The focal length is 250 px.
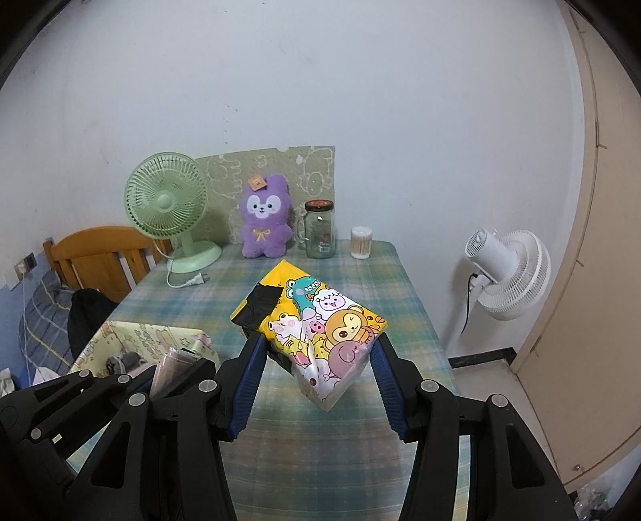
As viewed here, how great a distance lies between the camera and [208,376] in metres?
0.123

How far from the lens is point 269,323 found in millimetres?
124

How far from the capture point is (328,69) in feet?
1.617

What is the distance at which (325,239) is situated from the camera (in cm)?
63.1

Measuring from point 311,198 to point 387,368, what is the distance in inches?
26.04

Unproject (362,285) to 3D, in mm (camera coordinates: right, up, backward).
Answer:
(98, -21, -543)

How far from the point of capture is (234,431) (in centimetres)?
6.5

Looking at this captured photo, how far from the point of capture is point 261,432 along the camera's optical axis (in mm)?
263

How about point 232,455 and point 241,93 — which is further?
point 241,93

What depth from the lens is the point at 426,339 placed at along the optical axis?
0.392 meters

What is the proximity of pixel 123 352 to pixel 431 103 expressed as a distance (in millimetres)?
921

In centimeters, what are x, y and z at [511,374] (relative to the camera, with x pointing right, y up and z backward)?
(112.0, -56.7, -102.0)

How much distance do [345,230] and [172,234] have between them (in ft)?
1.621

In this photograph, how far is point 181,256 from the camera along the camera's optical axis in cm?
65.3

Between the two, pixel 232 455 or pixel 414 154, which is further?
pixel 414 154

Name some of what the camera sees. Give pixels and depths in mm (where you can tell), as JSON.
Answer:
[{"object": "tabletop", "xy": [360, 448], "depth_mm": 242}, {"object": "glass jar", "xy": [319, 230]}, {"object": "wooden chair", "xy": [95, 256]}, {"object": "purple plush", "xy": [264, 221], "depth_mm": 625}, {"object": "cartoon-printed tissue pack", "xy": [310, 316], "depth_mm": 121}, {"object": "white fan", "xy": [509, 268], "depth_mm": 559}]

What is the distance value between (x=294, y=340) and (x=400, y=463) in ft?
0.789
